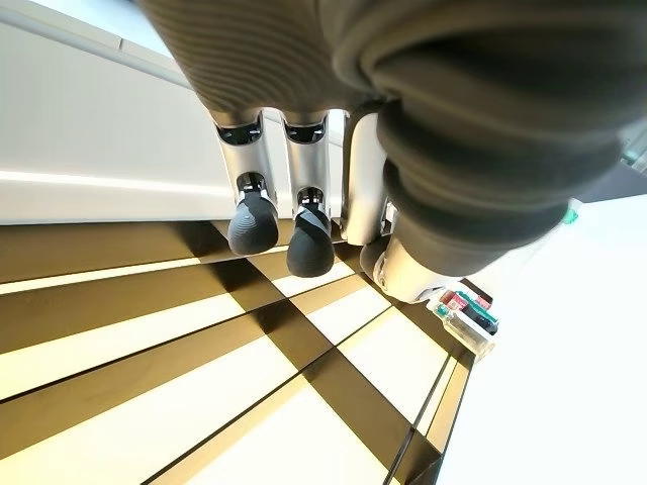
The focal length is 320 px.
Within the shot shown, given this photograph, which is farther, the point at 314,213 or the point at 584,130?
the point at 314,213

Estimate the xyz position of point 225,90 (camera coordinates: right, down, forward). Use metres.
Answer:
(-0.028, -0.047, 0.087)

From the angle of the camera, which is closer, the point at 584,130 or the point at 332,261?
the point at 584,130

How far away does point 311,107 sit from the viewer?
0.298ft

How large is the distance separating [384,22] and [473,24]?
14mm

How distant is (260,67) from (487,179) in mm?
58

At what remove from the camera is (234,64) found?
0.076 meters

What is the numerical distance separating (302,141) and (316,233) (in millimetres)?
38

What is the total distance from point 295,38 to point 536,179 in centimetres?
5.6

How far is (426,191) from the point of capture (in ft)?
0.209

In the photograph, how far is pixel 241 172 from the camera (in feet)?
0.432

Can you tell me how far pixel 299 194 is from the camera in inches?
5.65

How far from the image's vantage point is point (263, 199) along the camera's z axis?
13.5 cm

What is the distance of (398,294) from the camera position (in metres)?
0.109

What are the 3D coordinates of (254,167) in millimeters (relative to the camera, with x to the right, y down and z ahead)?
(-31, -39, 131)

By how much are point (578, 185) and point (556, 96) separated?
0.062 ft

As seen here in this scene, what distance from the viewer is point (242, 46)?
0.233ft

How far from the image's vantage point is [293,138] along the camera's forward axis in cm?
12.8

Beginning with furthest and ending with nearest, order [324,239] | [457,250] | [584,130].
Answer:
1. [324,239]
2. [457,250]
3. [584,130]

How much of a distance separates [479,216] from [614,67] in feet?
0.093

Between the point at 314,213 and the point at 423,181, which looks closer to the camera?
the point at 423,181

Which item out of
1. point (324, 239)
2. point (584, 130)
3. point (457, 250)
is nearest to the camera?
point (584, 130)

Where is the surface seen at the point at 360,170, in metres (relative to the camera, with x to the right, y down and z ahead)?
(0.010, -0.030, 0.104)
